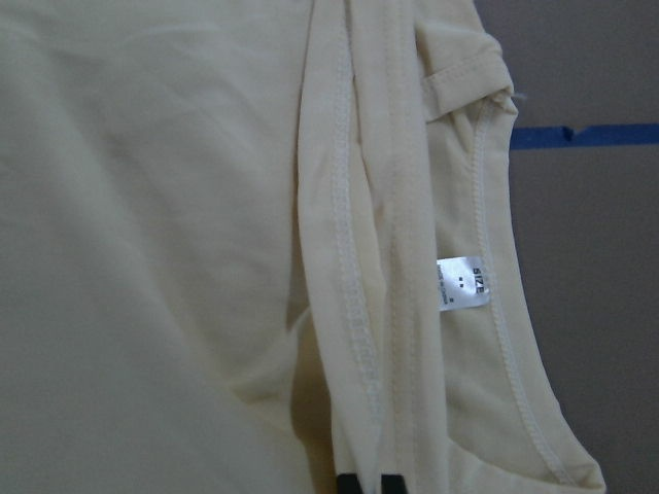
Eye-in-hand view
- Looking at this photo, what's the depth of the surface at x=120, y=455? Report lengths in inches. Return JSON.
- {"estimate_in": 6.6}
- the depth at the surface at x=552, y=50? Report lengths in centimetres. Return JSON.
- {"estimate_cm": 22.0}
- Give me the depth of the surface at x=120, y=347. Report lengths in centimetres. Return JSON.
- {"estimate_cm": 17.2}
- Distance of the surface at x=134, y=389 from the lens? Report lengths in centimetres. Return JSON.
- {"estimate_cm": 17.1}
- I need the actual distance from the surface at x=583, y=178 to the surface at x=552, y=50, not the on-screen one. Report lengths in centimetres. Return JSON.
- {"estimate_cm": 6.1}
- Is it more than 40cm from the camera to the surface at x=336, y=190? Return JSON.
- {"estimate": false}
